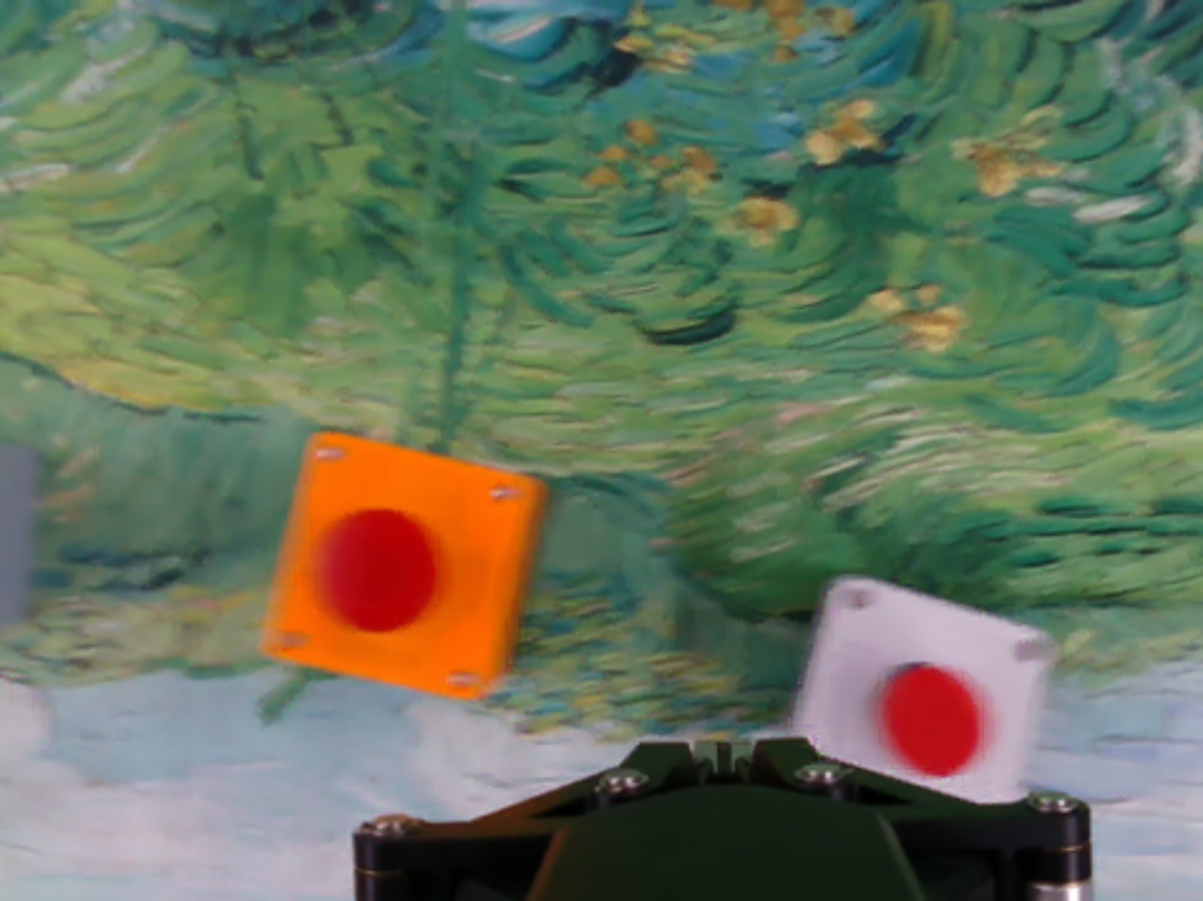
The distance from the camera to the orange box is 14.4 in.
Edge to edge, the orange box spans 3.2 in.
